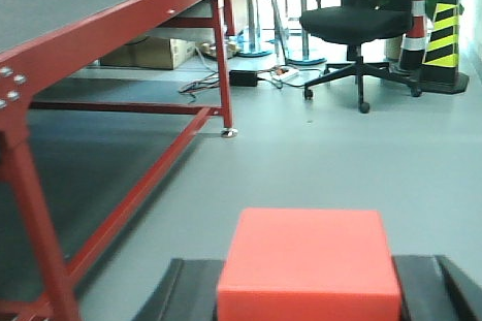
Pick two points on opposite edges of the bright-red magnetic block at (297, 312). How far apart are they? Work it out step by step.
Actual size ≈ 3.1 cm
Endpoints: (218, 312), (398, 312)
Size in the image = 398 - 218 = 180 px
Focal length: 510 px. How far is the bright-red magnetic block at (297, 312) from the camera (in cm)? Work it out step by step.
Distance from the camera = focal length * actual size / size in the image = 510 * 3.1 / 180 = 8.8 cm
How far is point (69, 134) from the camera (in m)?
2.61
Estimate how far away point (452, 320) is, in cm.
9.0
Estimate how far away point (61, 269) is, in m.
1.19
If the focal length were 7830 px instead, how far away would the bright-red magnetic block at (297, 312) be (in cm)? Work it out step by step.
Distance from the camera = focal length * actual size / size in the image = 7830 * 3.1 / 180 = 134.8 cm
